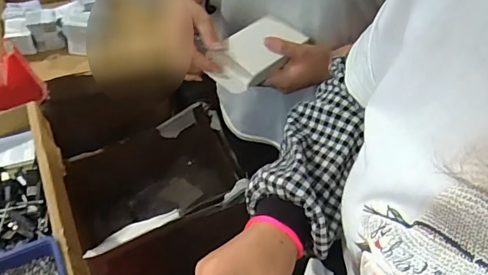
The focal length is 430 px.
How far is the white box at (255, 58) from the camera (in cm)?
54.9
